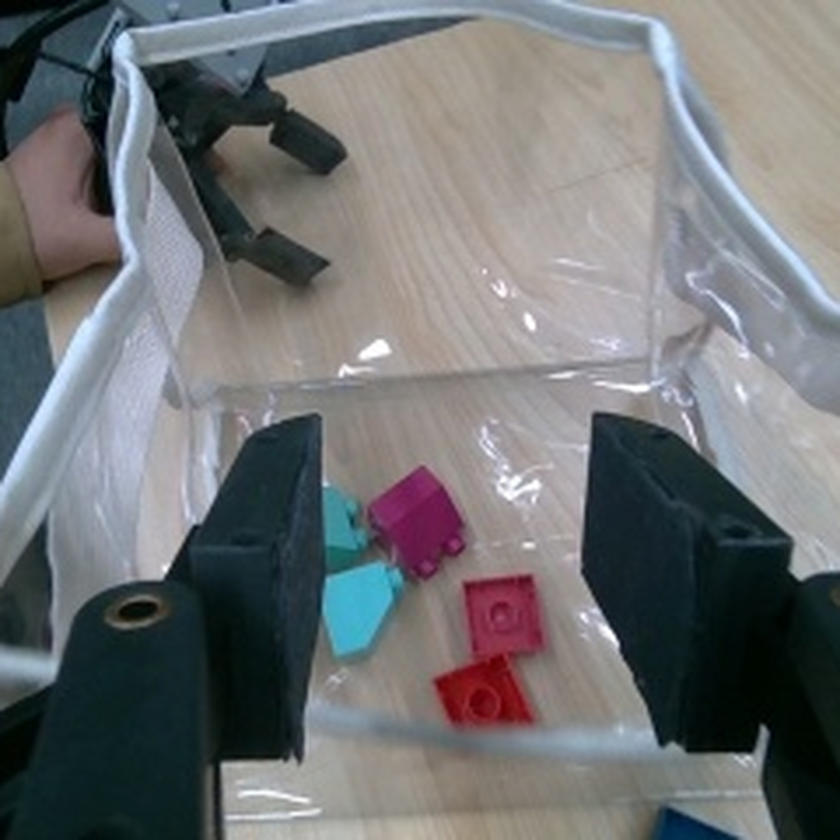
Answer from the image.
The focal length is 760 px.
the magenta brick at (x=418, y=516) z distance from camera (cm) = 32
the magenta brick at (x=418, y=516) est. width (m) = 0.04
